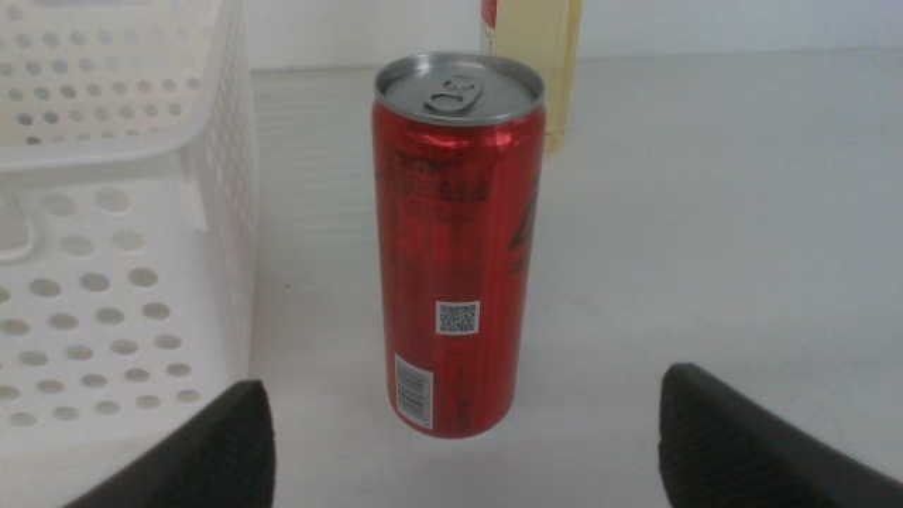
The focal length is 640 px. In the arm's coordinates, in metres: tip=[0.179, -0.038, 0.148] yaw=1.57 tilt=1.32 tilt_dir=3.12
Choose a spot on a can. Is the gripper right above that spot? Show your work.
Can: pixel (460, 254)
Spot straight below the gripper: below the picture
Offset right in the picture ≈ 0.000 m
Offset up in the picture ≈ 0.084 m
Picture right, in the arm's axes = (cos(yaw), sin(yaw)) = (cos(1.57), sin(1.57)) = (0.001, 1.000)
Picture up, in the arm's axes = (-sin(yaw), cos(yaw)) = (-1.000, 0.001)
Move = offset right · picture right + offset up · picture up = 0.000 · (0.001, 1.000) + 0.084 · (-1.000, 0.001) = (-0.084, 0.000) m
Target = tip + move = (0.179, -0.038) + (-0.084, 0.000) = (0.095, -0.038) m
Length of the move = √((-0.084)² + 0.000²) = 0.084 m
Lined up (within 0.02 m)? 0.084 ≥ 0.02, so no
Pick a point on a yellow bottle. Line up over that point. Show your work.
Yellow bottle: pixel (536, 50)
Spot straight below the gripper: below the picture
Offset right in the picture ≈ 0.057 m
Offset up in the picture ≈ 0.341 m
Picture right, in the arm's axes = (cos(yaw), sin(yaw)) = (cos(1.57), sin(1.57)) = (0.001, 1.000)
Picture up, in the arm's axes = (-sin(yaw), cos(yaw)) = (-1.000, 0.001)
Move = offset right · picture right + offset up · picture up = 0.057 · (0.001, 1.000) + 0.341 · (-1.000, 0.001) = (-0.341, 0.057) m
Target = tip + move = (0.179, -0.038) + (-0.341, 0.057) = (-0.162, 0.019) m
Length of the move = √((-0.341)² + 0.057²) = 0.346 m
Lined up already (within 0.02 m)? 0.346 ≥ 0.02, so no
